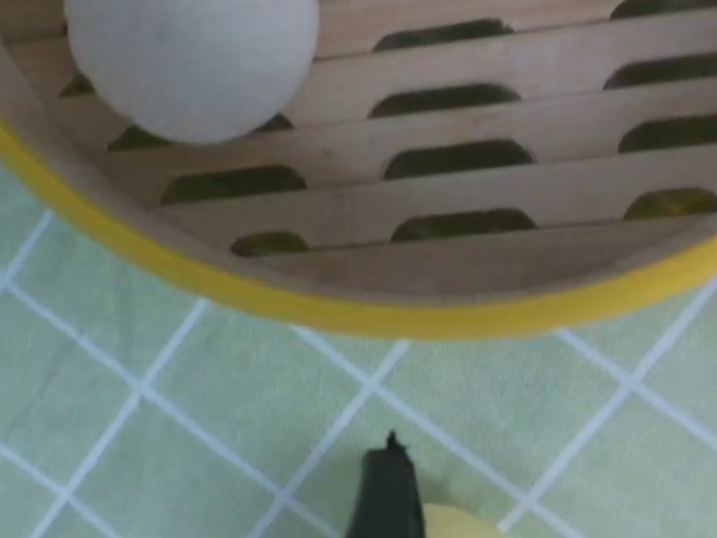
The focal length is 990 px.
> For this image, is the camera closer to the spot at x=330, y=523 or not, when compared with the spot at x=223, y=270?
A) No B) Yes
A) No
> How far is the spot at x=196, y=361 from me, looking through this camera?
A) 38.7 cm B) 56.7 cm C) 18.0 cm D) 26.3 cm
D) 26.3 cm
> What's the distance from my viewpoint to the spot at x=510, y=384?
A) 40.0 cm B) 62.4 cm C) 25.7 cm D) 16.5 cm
C) 25.7 cm
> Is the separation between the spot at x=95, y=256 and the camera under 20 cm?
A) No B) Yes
A) No
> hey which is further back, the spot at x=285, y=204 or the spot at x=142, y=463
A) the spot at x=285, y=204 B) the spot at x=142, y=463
B) the spot at x=142, y=463
